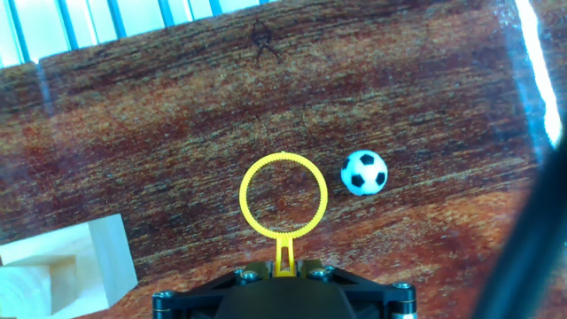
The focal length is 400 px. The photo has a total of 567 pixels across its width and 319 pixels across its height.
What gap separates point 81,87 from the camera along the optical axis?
32.0 cm

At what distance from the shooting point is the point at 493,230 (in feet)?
1.087

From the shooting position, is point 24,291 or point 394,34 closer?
point 24,291

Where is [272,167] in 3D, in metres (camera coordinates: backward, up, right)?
(-0.325, -0.001, -0.012)

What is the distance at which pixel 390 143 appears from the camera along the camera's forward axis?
329 mm

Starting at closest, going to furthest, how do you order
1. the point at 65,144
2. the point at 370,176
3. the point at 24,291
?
the point at 24,291 → the point at 370,176 → the point at 65,144

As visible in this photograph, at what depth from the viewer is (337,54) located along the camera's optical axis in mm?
328

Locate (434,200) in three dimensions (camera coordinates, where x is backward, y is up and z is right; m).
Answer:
(-0.330, -0.029, 0.121)

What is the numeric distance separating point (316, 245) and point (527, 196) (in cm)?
18.0

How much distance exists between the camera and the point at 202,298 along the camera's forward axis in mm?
123

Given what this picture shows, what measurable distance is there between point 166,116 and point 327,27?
0.149m

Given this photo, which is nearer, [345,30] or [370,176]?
[370,176]

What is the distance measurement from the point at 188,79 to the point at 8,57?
144 millimetres

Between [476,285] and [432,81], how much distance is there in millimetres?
171

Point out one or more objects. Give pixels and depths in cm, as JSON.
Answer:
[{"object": "black-and-white ball", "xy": [363, 173], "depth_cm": 29.4}]

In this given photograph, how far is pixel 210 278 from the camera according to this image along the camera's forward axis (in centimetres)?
32.3

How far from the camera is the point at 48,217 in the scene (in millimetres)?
319

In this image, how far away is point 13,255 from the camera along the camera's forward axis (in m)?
0.258
